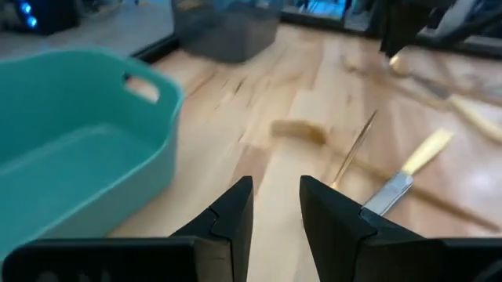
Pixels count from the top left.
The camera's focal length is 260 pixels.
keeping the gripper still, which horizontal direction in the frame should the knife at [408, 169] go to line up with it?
left
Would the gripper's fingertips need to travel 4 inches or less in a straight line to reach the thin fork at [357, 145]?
no
